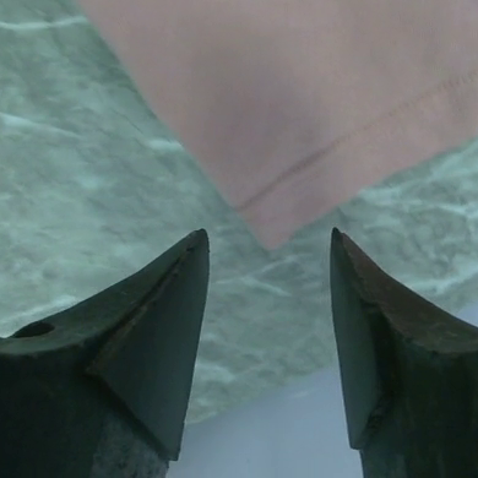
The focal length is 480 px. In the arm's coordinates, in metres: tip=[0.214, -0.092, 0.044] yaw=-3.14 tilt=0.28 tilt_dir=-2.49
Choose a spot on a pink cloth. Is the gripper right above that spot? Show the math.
Pink cloth: pixel (321, 37)
Spot straight below the gripper: (250, 175)
Offset right in the picture ≈ 0.025 m
Offset up in the picture ≈ 0.049 m
Picture right, in the arm's axes = (cos(yaw), sin(yaw)) = (cos(-3.14), sin(-3.14)) = (-1.000, -0.002)
Picture up, in the arm's axes = (-sin(yaw), cos(yaw)) = (0.002, -1.000)
Move = offset right * picture right + offset up * picture up = 0.025 * (-1.000, -0.002) + 0.049 * (0.002, -1.000) = (-0.025, -0.049) m
Target = tip + move = (0.214, -0.092) + (-0.025, -0.049) = (0.189, -0.141) m
Length of the move = sqrt((-0.025)^2 + (-0.049)^2) = 0.055 m
Lined up (within 0.02 m)? 0.055 >= 0.02, so no
